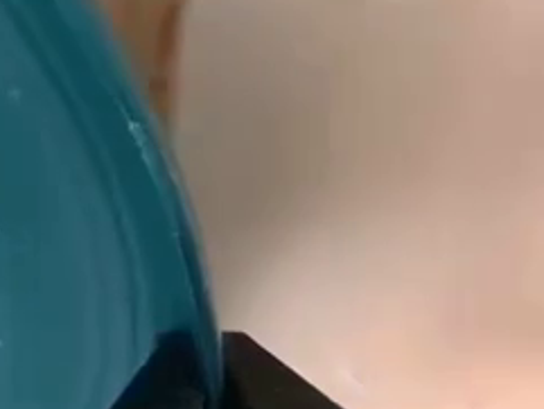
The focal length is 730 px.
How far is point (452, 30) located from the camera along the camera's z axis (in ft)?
0.311

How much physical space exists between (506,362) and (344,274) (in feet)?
0.093

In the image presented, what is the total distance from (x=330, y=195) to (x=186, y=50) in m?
0.028

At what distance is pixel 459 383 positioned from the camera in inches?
4.70

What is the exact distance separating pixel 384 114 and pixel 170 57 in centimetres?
2.9

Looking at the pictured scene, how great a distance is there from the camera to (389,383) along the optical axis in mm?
121

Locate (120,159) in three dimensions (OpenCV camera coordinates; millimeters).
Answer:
(-22, -7, 105)

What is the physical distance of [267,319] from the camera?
0.382 feet

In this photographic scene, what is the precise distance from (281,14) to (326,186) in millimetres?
25

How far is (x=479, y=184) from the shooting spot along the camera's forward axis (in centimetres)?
10.4

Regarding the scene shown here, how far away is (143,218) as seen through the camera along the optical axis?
10.9cm

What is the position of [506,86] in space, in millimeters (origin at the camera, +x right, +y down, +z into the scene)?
(28, -14, 98)

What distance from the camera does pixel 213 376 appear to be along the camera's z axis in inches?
3.62

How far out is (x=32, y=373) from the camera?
0.127m

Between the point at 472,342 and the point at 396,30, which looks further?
the point at 472,342

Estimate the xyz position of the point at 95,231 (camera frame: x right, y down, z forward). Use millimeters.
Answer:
(-28, 4, 114)

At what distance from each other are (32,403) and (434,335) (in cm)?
7.1

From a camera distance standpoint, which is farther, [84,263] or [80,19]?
[84,263]

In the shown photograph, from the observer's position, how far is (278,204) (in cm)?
10.7

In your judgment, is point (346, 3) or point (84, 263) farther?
point (84, 263)

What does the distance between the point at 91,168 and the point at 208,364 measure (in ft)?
0.118
